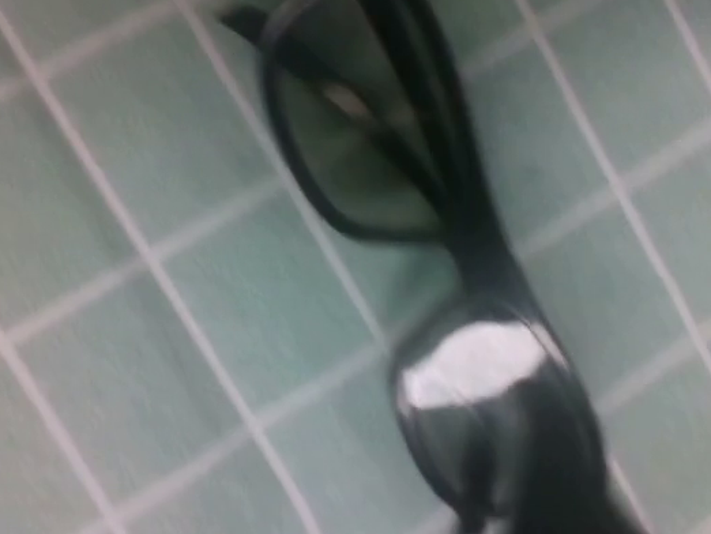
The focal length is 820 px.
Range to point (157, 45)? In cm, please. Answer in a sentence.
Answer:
The distance between the lens and point (157, 45) is 20.3 centimeters.
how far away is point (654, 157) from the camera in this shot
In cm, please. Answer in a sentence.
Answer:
From the viewpoint of this photo, point (654, 157) is 23.1 centimeters away.
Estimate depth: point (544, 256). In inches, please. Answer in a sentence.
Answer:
Along the camera's viewing axis, point (544, 256) is 8.8 inches out.
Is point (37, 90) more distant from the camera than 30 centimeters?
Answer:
Nope
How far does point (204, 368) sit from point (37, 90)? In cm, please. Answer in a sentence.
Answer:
Point (37, 90) and point (204, 368) sit about 7.6 centimeters from each other.
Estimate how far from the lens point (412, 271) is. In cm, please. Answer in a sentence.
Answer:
Point (412, 271) has a depth from the camera of 21.5 centimeters.
